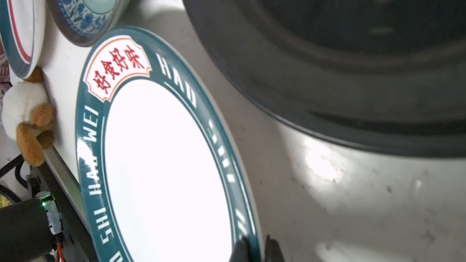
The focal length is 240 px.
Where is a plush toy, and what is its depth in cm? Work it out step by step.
Position in the image: (29, 113)
Edge pixels: (17, 83), (44, 159)
Apparent size = √((44 - 17)² + (159 - 83)²) = 81 px
True size ≈ 8.2 cm
Distance from the camera = focal length · true size / apparent size = 240 · 8.2 / 81 = 24.3 cm
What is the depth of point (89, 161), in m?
0.188
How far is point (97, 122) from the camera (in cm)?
17.5
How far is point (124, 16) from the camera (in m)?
0.151
